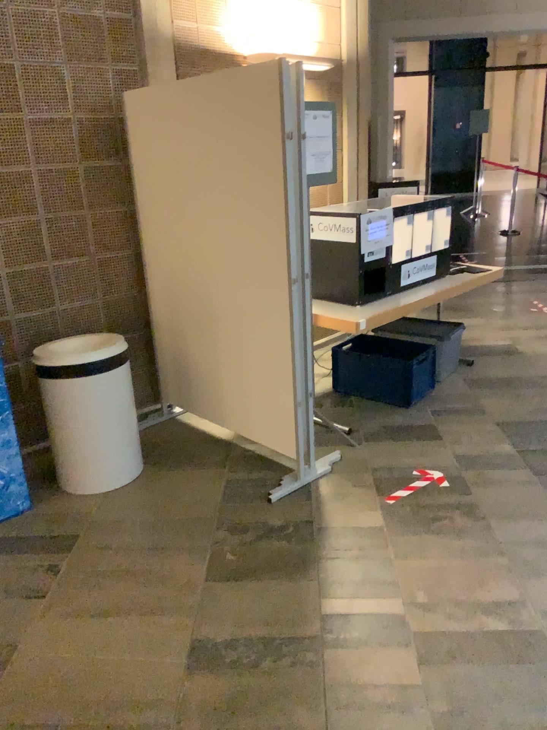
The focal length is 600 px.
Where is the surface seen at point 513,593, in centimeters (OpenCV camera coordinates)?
(88, 87, 221)

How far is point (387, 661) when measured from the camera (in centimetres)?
196

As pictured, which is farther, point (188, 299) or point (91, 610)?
point (188, 299)

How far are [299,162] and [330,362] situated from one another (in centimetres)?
170

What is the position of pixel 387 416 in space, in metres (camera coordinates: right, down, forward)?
(0.71, 0.37, 3.74)

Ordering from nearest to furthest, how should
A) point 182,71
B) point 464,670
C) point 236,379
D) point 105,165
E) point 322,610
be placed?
point 464,670, point 322,610, point 236,379, point 105,165, point 182,71

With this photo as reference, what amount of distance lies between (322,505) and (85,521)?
1.11 m

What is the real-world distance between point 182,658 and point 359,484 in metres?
1.28

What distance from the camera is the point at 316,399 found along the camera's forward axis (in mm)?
3900

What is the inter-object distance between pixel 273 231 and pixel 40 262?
1.40 meters

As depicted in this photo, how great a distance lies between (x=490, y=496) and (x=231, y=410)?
1.39 metres

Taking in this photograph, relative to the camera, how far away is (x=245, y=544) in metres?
2.60

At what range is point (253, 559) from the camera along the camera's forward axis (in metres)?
2.50

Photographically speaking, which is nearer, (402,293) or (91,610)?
(91,610)

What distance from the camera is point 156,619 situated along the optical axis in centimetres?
221

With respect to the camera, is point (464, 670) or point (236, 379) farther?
point (236, 379)

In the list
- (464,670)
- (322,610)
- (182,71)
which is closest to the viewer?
(464,670)

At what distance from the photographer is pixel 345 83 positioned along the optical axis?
482 cm

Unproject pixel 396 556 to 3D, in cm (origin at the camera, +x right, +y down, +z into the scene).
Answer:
(51, 81, 247)

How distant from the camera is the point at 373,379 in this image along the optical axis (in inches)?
155

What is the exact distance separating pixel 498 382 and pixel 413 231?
124 cm

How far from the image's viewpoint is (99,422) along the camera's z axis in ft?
9.74

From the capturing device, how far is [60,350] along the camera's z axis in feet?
9.78
